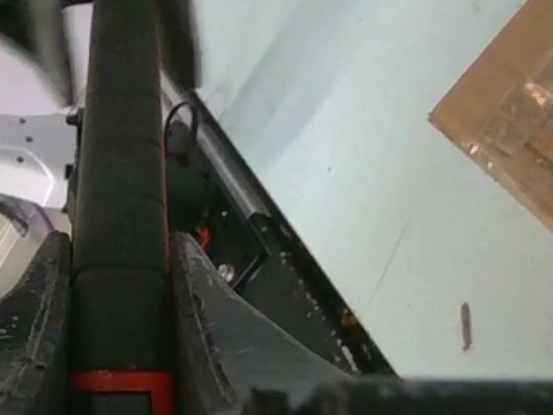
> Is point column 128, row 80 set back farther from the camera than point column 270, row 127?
No
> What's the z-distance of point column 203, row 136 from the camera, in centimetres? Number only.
66.3
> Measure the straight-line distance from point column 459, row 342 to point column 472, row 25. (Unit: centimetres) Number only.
20.8
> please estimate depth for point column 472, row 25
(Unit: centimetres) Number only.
49.6
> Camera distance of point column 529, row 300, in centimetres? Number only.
43.0
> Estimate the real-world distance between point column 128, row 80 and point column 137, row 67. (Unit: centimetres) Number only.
0.5
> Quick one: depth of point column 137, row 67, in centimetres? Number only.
14.4
